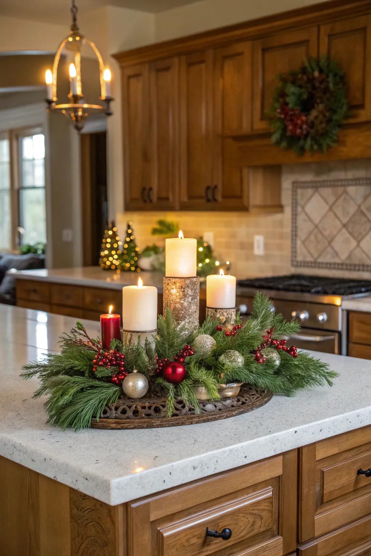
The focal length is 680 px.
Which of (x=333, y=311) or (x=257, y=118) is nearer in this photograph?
(x=333, y=311)

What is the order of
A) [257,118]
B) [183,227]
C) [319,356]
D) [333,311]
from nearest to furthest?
[319,356], [333,311], [257,118], [183,227]

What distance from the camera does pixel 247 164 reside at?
13.4 ft

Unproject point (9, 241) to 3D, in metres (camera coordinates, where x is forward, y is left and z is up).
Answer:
(8.52, 2.20, 0.45)

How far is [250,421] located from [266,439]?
0.30 feet

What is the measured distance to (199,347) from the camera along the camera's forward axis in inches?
56.6

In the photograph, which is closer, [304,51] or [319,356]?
[319,356]

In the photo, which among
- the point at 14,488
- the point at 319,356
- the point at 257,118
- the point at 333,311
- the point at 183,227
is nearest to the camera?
the point at 14,488

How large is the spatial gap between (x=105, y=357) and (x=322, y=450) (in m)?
0.49

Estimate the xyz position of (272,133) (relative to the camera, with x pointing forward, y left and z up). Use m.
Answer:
(3.90, -0.50, 0.83)

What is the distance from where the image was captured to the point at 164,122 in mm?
4707

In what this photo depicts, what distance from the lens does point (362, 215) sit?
392 centimetres

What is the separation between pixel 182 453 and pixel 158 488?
0.08m

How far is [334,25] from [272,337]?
2.57 m

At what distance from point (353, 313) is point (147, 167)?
216cm

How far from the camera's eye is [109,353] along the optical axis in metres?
1.38

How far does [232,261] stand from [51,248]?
3.03 meters

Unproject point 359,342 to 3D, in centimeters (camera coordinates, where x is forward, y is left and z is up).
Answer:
(323, -83, -31)

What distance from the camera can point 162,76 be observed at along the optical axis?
15.4 ft

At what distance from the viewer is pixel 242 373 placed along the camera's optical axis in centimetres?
142

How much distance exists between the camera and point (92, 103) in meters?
5.42

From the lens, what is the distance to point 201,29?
15.8 ft

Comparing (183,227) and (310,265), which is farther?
(183,227)
